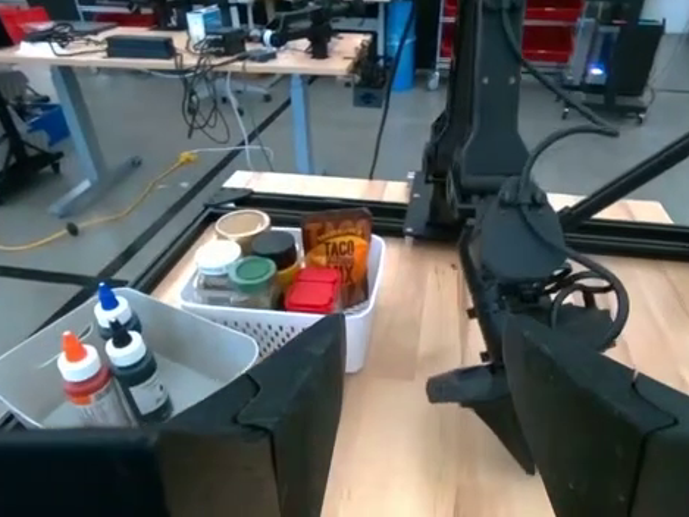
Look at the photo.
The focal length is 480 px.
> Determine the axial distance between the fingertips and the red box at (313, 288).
approximately 33.5 cm
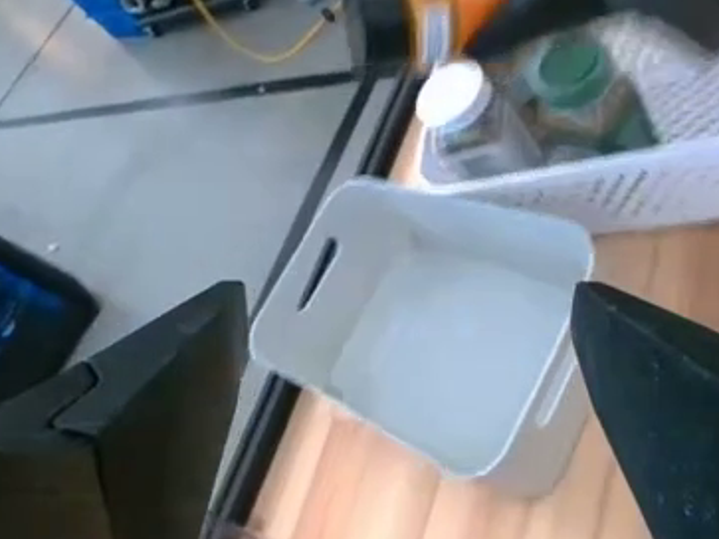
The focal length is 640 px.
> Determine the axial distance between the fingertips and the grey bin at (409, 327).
approximately 29.3 cm
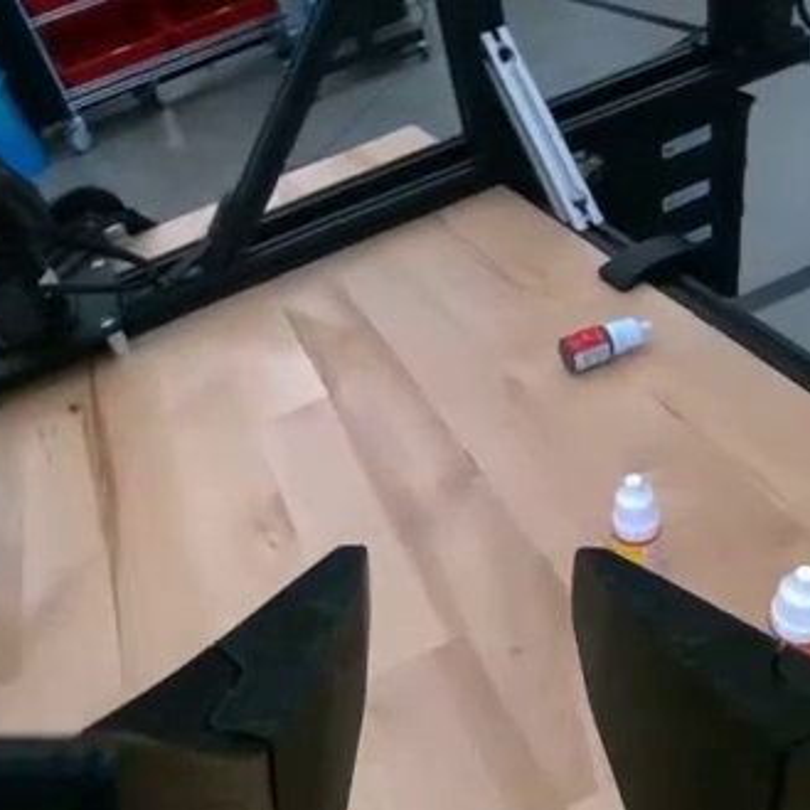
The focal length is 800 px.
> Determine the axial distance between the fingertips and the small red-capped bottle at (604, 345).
approximately 31.2 cm
